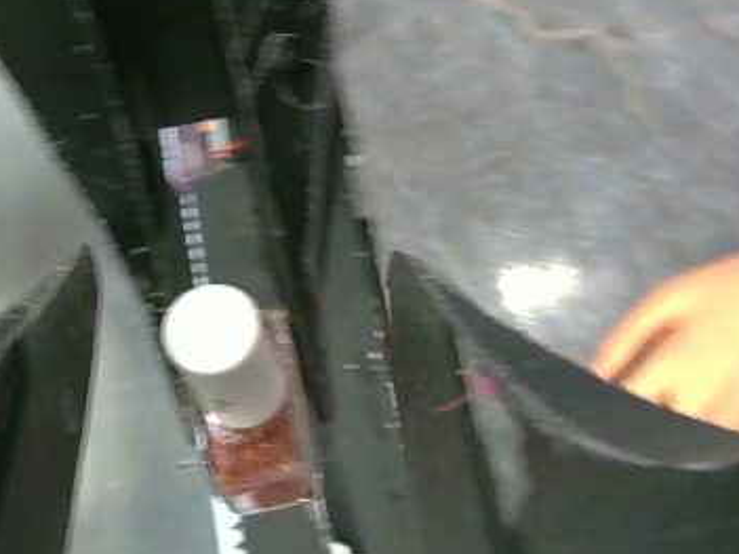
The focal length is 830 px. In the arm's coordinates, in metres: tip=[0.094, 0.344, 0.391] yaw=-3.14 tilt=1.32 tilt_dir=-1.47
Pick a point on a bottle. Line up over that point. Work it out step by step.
Bottle: pixel (255, 437)
Where the gripper would land: (285, 306)
Offset right in the image ≈ -0.004 m
Offset up in the image ≈ -0.026 m
Image right, in the arm's axes = (cos(yaw), sin(yaw)) = (cos(-3.14), sin(-3.14)) = (-1.000, -0.002)
Image up, in the arm's axes = (-sin(yaw), cos(yaw)) = (0.002, -1.000)
Move = offset right × image right + offset up × image up = -0.004 × (-1.000, -0.002) + (-0.026) × (0.002, -1.000) = (0.004, 0.026) m
New position = tip + move = (0.094, 0.344) + (0.004, 0.026) = (0.098, 0.370) m
Length of the move = √(0.004² + 0.026²) = 0.026 m
Lined up before moving (within 0.02 m)? 0.026 ≥ 0.02, so no
